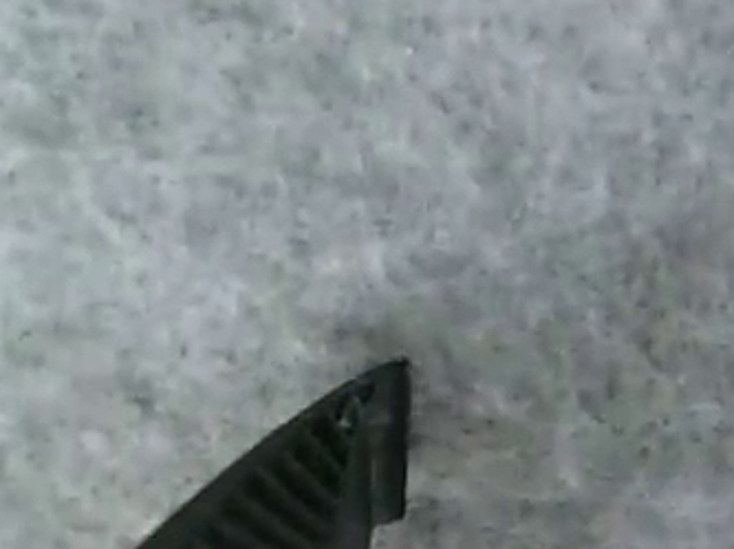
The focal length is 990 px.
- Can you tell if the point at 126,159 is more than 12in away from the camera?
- No
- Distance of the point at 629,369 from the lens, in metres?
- 0.136m
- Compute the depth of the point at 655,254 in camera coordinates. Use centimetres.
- 13.3cm
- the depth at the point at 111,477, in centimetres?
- 14.3cm
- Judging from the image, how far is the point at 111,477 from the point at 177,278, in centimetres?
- 2.9cm
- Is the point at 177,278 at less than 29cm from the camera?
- Yes
